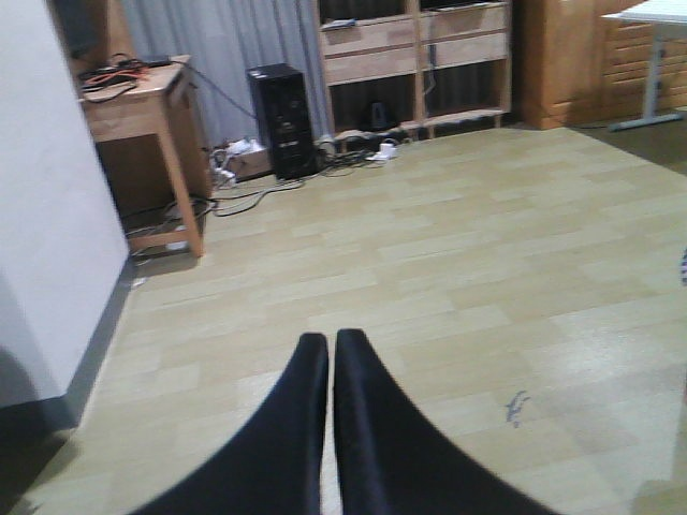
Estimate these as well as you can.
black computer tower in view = yes
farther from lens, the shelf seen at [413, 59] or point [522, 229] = shelf seen at [413, 59]
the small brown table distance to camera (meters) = 2.03
